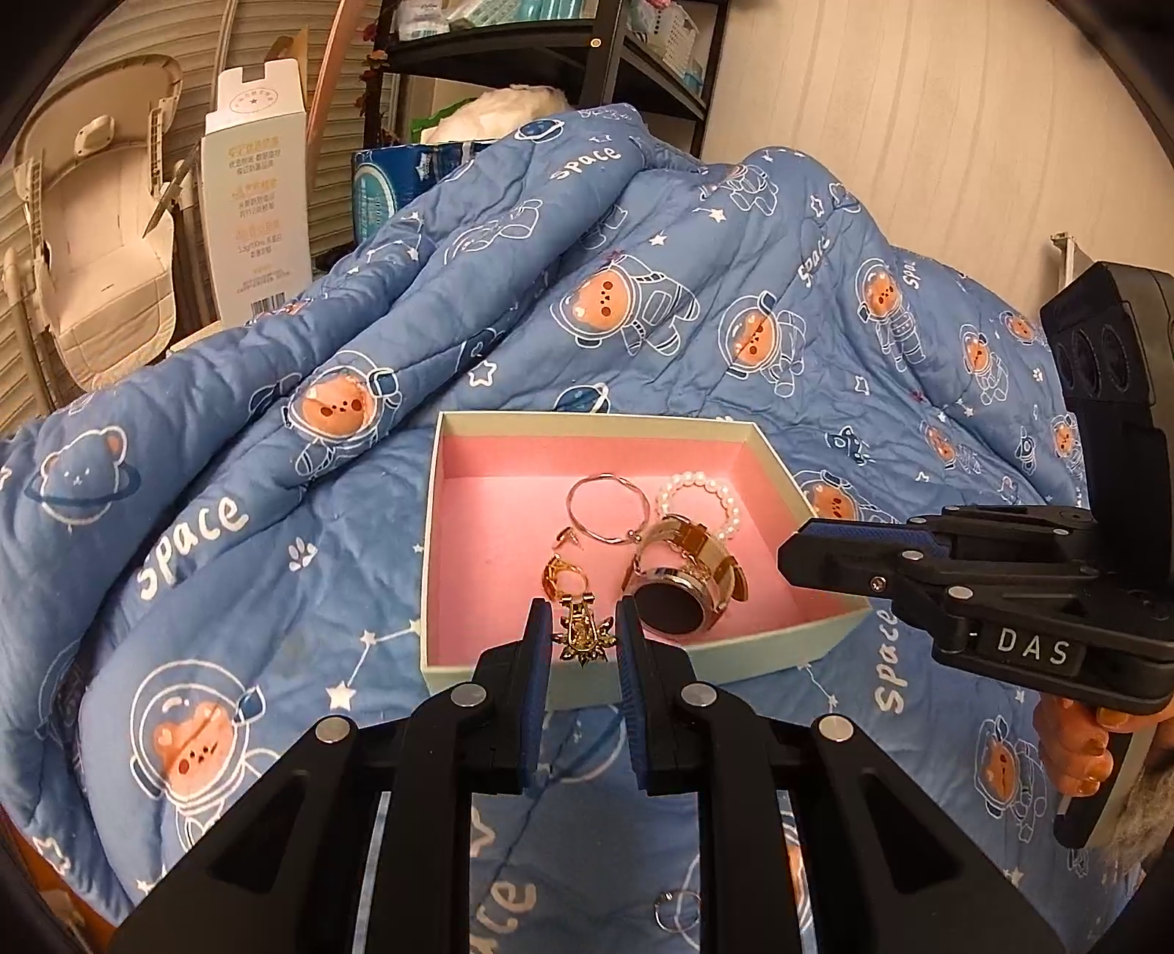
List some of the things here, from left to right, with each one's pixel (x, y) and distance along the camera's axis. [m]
1. blue box: [385, 180], 0.374 m
2. pink box: [500, 482], 0.271 m
3. wristwatch: [687, 599], 0.192 m
4. pearl bracelet: [699, 479], 0.295 m

